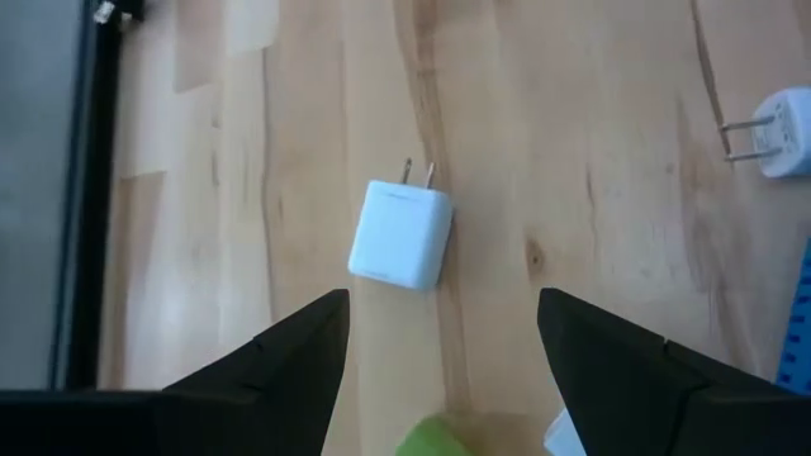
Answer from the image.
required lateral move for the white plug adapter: left
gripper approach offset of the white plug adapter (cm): 7.4
